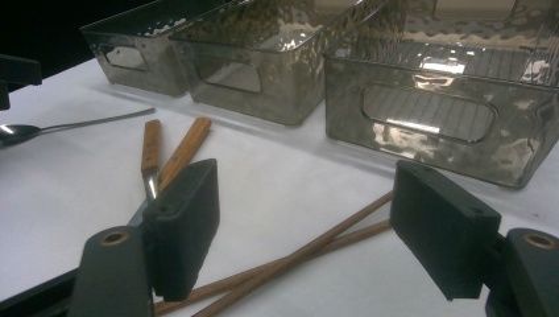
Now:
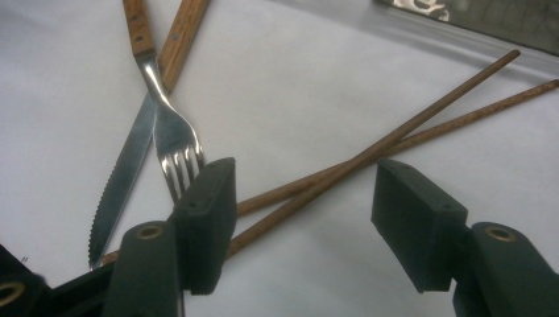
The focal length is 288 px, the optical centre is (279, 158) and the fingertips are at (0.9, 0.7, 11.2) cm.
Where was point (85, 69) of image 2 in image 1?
[103, 180]
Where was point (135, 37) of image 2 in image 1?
[145, 158]
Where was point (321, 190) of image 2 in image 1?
[261, 282]
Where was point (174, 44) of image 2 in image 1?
[174, 163]
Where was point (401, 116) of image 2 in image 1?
[341, 219]
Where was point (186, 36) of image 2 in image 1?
[184, 158]
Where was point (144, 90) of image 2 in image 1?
[143, 196]
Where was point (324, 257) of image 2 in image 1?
out of view
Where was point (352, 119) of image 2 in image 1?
[302, 221]
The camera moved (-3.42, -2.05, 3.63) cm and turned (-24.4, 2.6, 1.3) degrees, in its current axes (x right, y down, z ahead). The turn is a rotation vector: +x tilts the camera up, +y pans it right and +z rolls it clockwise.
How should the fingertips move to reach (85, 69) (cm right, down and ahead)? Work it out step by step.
In image 1: (103, 180)
Lens distortion: small, but there's too little parallax to triangulate reliably
Depth ≈ 19.8 cm
Right of the camera ≈ -13.5 cm
Down from the camera ≈ -6.2 cm
From the fingertips = (right, down, depth) − fingertips = (-13.5, -6.2, 19.8) − (0.9, 0.7, 11.2) = (-14.4, -6.9, 8.6) cm
Between the fingers? no
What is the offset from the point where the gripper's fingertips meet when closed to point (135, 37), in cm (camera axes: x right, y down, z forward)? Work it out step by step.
In image 1: (145, 158)
Lens distortion: small
Corrected for the turn = (145, 158) rotated by (24.4, -2.6, -1.3) degrees = (113, 29)
Shift in x = 113 − 135 = -22 px
Pixels from centre = 113 − 279 = -166 px
Depth = (focal length × move right − pixels from centre × move ahead) / shift = (288 × (-3.42) − (-166) × 3.63) / (-22) = (-984.96 − (-602.58)) / (-22) = -382.38 / (-22) = 17.4 cm
Right of the camera = (x − centre x) × depth / focal length = (135 − 279) × 17.4 / 288 = -8.7 cm
Down from the camera = (y − centre y) × depth / focal length = (37 − 158) × 17.4 / 288 = -7.3 cm
From the fingertips = (right, down, depth) − fingertips = (-8.7, -7.3, 17.4) − (0.9, 0.7, 11.2) = (-9.6, -8.0, 6.2) cm
Between the fingers? no
